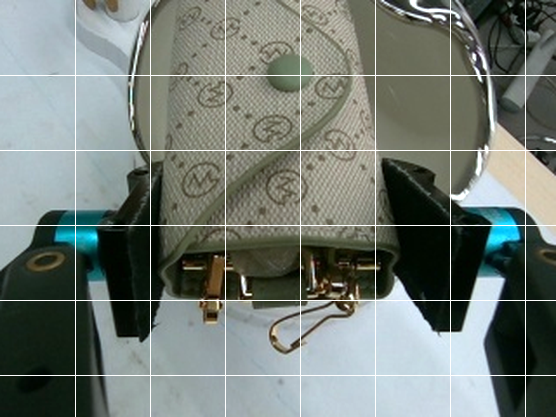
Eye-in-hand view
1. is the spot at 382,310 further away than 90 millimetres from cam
Yes
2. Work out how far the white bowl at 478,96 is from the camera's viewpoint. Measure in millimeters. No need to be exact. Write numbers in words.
One hundred twenty-six millimetres
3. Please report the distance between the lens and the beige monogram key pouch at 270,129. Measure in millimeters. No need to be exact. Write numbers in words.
Ninety-one millimetres
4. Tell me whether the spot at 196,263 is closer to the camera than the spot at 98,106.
Yes
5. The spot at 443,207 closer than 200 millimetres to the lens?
Yes
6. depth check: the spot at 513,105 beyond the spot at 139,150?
Yes
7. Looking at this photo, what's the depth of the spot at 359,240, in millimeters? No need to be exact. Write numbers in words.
Eighty-five millimetres
